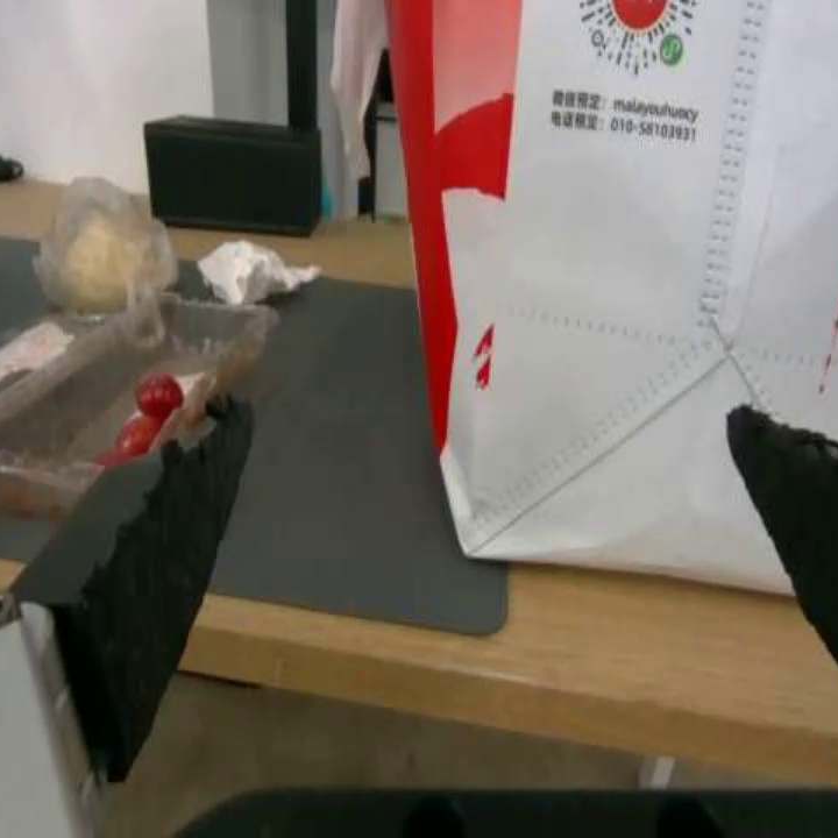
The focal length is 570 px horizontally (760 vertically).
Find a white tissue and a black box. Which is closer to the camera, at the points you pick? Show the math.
White tissue: at (243, 271), depth ≈ 50.2 cm
Black box: at (220, 172), depth ≈ 71.2 cm
Comparison: 50.2 < 71.2
Answer: white tissue
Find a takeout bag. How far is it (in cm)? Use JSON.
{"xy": [690, 211], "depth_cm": 22.2}
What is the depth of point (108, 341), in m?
0.389
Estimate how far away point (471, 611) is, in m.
0.267
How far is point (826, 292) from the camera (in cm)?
22.6
